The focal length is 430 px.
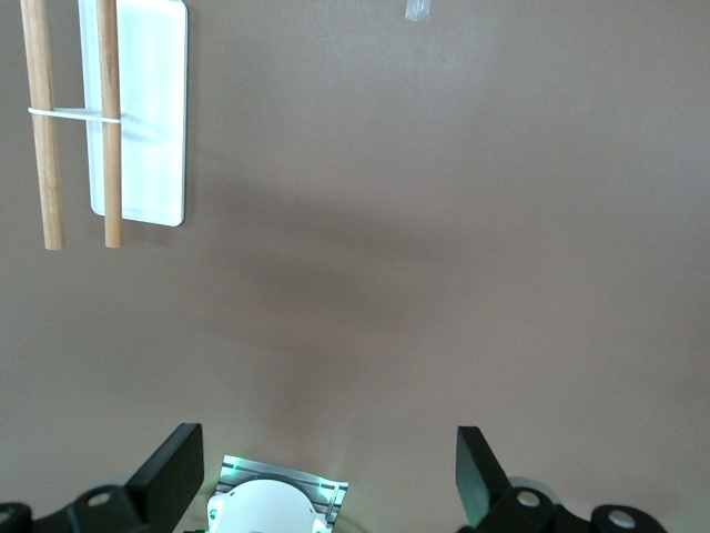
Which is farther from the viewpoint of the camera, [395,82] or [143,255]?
[143,255]

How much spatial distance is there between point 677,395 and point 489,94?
0.495 meters

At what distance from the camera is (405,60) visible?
0.452 meters

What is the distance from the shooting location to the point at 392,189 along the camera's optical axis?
1.640ft

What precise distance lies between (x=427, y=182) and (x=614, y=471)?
530mm

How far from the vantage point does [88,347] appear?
0.575 meters

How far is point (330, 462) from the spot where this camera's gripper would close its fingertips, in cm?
52.8

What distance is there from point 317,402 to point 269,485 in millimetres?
160

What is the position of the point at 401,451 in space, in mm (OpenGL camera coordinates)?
(63, -266, -634)

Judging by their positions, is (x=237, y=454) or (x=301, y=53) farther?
(x=237, y=454)

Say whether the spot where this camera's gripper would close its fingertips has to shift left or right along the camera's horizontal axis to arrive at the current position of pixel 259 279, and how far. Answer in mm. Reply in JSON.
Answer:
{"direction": "left", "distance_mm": 114}

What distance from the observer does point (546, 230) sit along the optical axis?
516mm

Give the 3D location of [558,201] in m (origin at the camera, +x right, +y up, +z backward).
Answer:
(0.236, 0.082, -0.504)

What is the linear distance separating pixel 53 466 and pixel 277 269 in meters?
0.483

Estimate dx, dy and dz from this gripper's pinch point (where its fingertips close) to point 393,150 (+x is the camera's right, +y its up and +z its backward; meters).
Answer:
(0.050, 0.199, -0.321)

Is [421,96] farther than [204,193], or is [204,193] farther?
[204,193]

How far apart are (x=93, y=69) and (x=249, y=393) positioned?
43.2 centimetres

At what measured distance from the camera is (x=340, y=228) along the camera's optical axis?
517mm

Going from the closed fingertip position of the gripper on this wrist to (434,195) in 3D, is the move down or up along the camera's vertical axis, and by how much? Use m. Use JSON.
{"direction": "up", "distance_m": 0.150}

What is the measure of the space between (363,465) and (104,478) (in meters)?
0.398

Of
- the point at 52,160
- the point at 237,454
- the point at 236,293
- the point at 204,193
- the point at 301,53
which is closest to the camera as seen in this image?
the point at 52,160

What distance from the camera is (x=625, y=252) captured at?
52.5cm

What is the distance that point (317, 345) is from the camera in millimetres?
573

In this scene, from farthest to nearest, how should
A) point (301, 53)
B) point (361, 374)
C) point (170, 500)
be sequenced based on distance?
point (361, 374) → point (301, 53) → point (170, 500)

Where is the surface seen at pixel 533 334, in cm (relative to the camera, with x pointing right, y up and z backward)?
(23.0, -8.4, -56.6)

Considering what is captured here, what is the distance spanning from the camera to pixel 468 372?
586 mm

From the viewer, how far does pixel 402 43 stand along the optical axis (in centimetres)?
44.7
